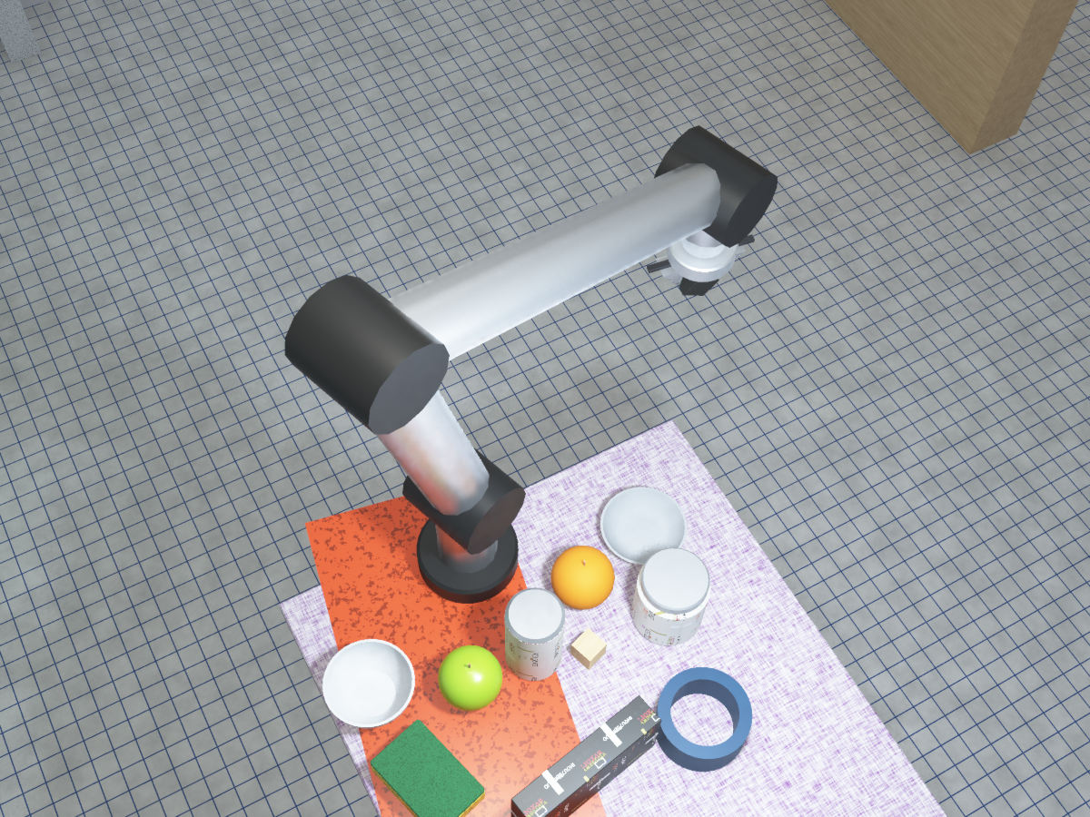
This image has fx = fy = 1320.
<question>Compute the norm of the vector from the cube located at (588, 648) to the bowl located at (369, 684). [metres]</question>
<answer>0.25m</answer>
<question>The bowl located at (369, 684) vs the point at (428, 409), which is nearer the lens?</question>
<answer>The point at (428, 409)</answer>
<question>I want the depth gap: how far behind the point at (382, 342) is the cube located at (588, 648)? [metres]</question>
<answer>0.47m</answer>
<question>Length of the straight line joining the point at (17, 118) and the can located at (534, 634)? [metres]</question>
<answer>2.28m</answer>
<question>Give the depth of the can located at (534, 634) relative to the camera. [metres]</question>
<answer>1.42m</answer>
<question>Find the real distance, not the image one, between the point at (865, 736) and the point at (756, 524). [metres]</question>
<answer>1.10m</answer>
<question>Does the gap between the lens and the point at (865, 736) exceed 3m?</question>
<answer>No</answer>
<question>4m: is the point at (756, 524) farther than that from the camera?</question>
<answer>No</answer>
